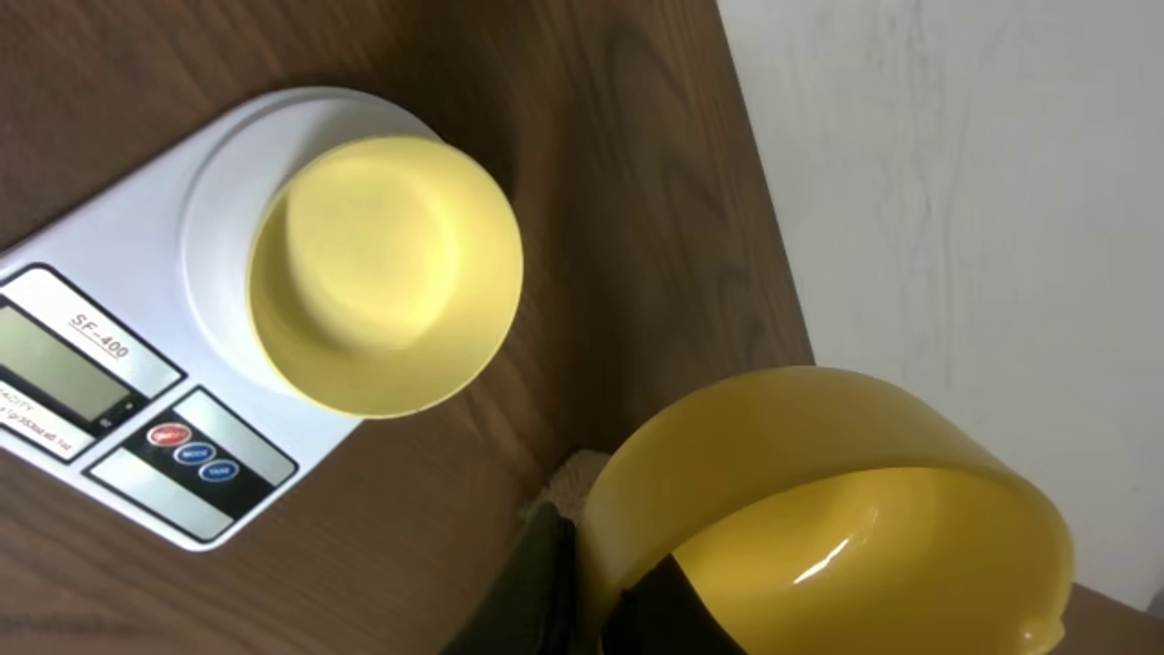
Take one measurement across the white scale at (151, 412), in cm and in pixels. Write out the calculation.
Actual size: about 18.7 cm
Opposite edges: (131, 516), (243, 106)
Size in pixels = sqrt((243 - 131)^2 + (516 - 106)^2) = 425 px
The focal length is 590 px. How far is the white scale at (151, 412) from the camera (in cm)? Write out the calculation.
Distance from the camera = focal length * actual size / size in pixels = 590 * 18.7 / 425 = 26.0 cm
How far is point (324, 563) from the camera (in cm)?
35.0
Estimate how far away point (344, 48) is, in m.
0.279
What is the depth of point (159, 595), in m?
0.292
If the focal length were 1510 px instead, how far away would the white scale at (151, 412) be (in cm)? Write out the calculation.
Distance from the camera = focal length * actual size / size in pixels = 1510 * 18.7 / 425 = 66.4 cm
